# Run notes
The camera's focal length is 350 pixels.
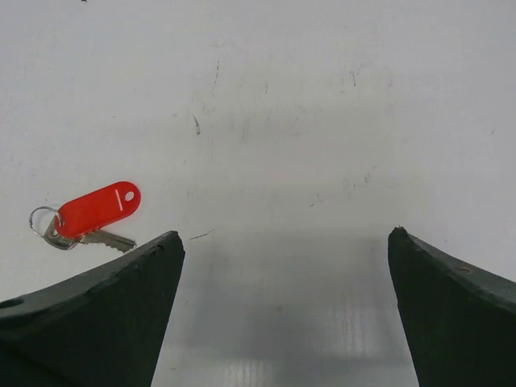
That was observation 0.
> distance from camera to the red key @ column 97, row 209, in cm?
20
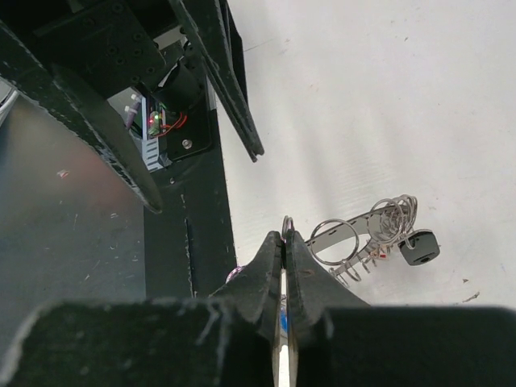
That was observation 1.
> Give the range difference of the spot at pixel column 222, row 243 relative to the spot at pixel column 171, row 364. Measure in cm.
40
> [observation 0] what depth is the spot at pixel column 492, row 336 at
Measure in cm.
7
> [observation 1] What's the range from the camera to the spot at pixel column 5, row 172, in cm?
64
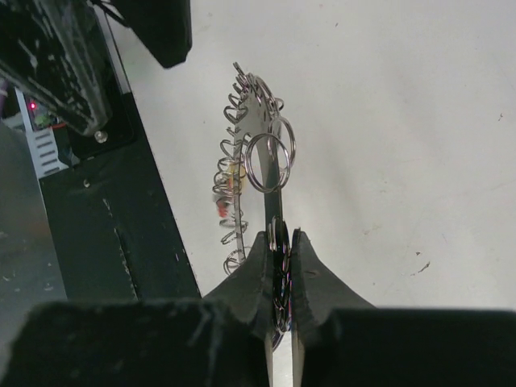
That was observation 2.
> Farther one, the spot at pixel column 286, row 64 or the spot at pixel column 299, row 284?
spot at pixel column 286, row 64
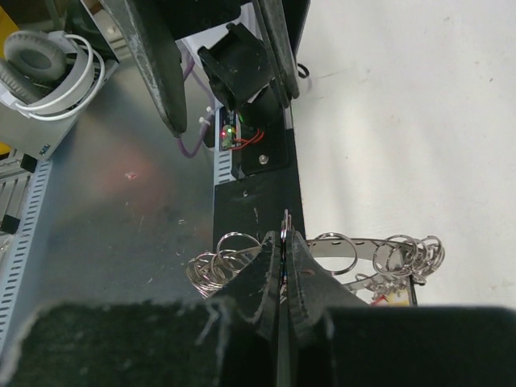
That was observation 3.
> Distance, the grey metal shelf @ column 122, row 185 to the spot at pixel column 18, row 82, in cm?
31
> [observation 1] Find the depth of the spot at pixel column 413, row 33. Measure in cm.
43
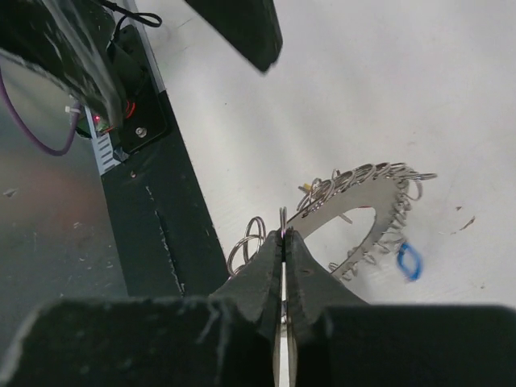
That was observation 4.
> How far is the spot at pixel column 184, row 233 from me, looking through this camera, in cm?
41
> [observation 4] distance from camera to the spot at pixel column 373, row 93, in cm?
36
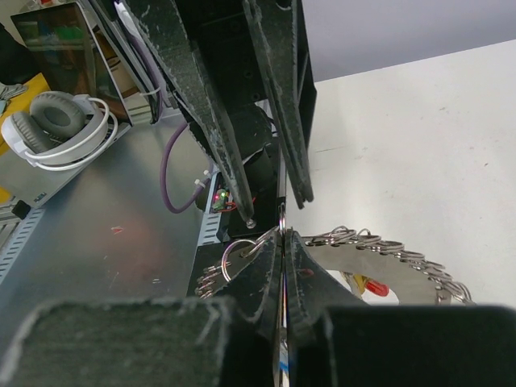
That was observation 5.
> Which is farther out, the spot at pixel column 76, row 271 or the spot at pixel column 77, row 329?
spot at pixel column 76, row 271
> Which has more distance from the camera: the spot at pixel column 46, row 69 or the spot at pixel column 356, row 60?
spot at pixel column 46, row 69
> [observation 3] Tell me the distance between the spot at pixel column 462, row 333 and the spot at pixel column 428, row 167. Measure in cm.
43
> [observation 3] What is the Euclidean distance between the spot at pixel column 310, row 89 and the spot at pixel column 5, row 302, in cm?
57
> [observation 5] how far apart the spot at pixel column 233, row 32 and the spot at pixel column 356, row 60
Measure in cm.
61
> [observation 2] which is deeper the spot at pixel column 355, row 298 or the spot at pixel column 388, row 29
spot at pixel column 388, row 29
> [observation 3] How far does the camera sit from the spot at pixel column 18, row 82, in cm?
68
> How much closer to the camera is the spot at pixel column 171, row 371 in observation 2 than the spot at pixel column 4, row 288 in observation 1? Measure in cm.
52
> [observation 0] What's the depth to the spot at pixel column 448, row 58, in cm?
21
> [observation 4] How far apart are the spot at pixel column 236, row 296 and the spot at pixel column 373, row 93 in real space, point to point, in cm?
34
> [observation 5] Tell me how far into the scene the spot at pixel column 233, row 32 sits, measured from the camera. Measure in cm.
17
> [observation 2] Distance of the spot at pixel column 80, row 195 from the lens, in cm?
40
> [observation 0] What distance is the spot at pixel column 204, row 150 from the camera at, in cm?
21
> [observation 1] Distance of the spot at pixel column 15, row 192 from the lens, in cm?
61
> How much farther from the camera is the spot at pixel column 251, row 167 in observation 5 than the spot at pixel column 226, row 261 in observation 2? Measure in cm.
12
